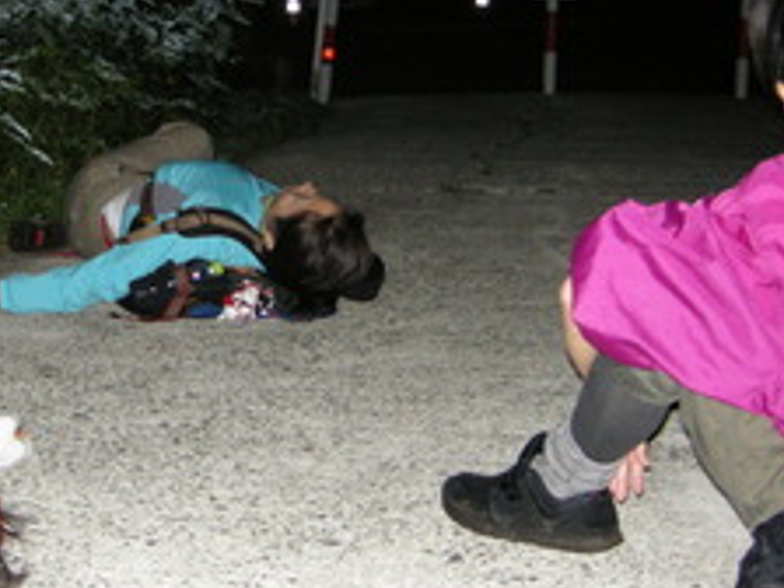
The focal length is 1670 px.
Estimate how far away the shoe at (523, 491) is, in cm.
238.0
